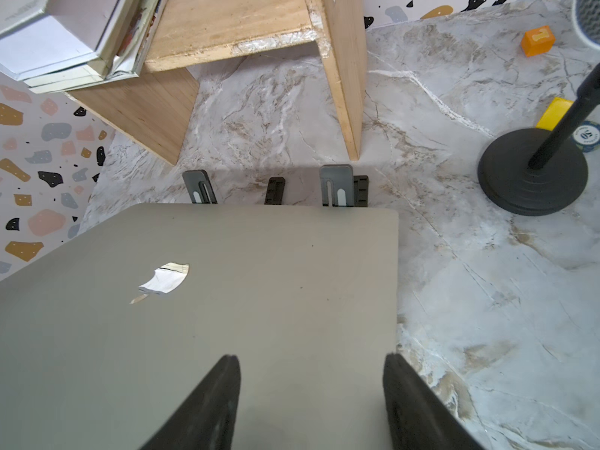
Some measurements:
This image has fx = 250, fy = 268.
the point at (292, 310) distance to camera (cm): 14.5
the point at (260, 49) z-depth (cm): 25.2
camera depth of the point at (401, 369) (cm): 8.1
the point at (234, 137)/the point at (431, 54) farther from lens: point at (234, 137)
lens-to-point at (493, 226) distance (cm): 31.4
